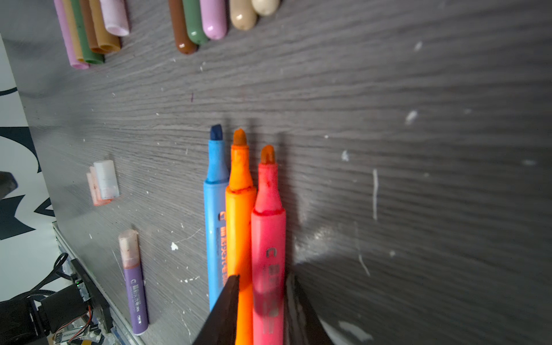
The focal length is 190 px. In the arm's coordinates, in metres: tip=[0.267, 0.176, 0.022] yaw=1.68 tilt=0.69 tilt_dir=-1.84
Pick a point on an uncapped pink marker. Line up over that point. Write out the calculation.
Uncapped pink marker: at (269, 233)
Spot straight below the gripper: (262, 284)
Gap right in the picture: about 0.007 m
Gap up in the picture: about 0.029 m
Picture right, in the arm's axes = (cos(yaw), sin(yaw)) = (cos(1.68), sin(1.68)) = (-0.109, 0.994)
Picture up, in the arm's axes = (-sin(yaw), cos(yaw)) = (-0.994, -0.109)
Move = gap right * picture right + gap up * picture up = 0.007 * (-0.109, 0.994) + 0.029 * (-0.994, -0.109) = (-0.030, 0.004) m
Target = tip + move = (0.267, 0.176) + (-0.030, 0.004) = (0.237, 0.180) m
Length of the move = sqrt((-0.030)^2 + 0.004^2) = 0.030 m
Lined up before moving (within 0.02 m)? 0.030 >= 0.02, so no
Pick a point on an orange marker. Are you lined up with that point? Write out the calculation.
Orange marker: at (240, 215)
Spot straight below the gripper: (262, 284)
Gap right in the picture: about -0.008 m
Gap up in the picture: about 0.033 m
Picture right, in the arm's axes = (cos(yaw), sin(yaw)) = (cos(1.68), sin(1.68)) = (-0.109, 0.994)
Picture up, in the arm's axes = (-sin(yaw), cos(yaw)) = (-0.994, -0.109)
Move = gap right * picture right + gap up * picture up = -0.008 * (-0.109, 0.994) + 0.033 * (-0.994, -0.109) = (-0.032, -0.012) m
Target = tip + move = (0.267, 0.176) + (-0.032, -0.012) = (0.235, 0.164) m
Length of the move = sqrt((-0.032)^2 + (-0.012)^2) = 0.034 m
Lined up (within 0.02 m)? 0.034 >= 0.02, so no
